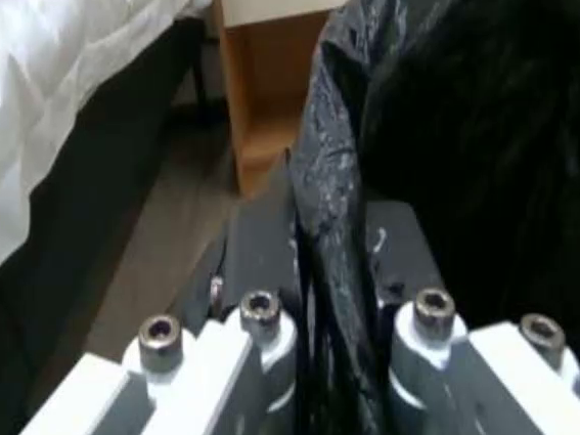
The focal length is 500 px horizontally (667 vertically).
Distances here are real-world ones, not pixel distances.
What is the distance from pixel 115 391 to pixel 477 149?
6.24 inches

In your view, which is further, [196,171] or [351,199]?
[196,171]

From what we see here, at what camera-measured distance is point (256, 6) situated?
931mm

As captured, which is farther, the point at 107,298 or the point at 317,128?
the point at 107,298

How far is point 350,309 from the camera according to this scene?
10.2 centimetres

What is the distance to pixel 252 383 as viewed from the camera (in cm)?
8.5

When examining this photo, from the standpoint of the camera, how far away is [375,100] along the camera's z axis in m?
0.15

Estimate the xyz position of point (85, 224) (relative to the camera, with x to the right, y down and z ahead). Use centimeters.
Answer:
(-23.8, 0.6, 56.5)

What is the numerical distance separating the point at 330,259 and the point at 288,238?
0.43 inches

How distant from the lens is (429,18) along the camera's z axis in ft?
0.50

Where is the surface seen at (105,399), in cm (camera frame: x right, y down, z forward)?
(-2.8, 2.1, 7.5)

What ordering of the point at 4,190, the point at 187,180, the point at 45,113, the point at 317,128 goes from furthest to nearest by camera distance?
the point at 187,180
the point at 45,113
the point at 4,190
the point at 317,128

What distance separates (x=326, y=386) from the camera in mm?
103

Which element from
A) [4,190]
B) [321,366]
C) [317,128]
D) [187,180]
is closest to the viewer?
[321,366]

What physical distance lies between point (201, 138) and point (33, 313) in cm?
92.2

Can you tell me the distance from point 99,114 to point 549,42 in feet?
1.77

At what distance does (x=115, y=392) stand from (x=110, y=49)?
1.775 ft

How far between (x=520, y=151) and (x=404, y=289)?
123mm

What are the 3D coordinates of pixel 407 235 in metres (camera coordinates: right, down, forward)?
(0.027, 0.003, 0.115)

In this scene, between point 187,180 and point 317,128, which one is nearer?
point 317,128

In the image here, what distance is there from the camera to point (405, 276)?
0.10m

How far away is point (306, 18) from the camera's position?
125.8 centimetres

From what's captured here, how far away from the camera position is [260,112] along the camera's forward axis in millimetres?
1248
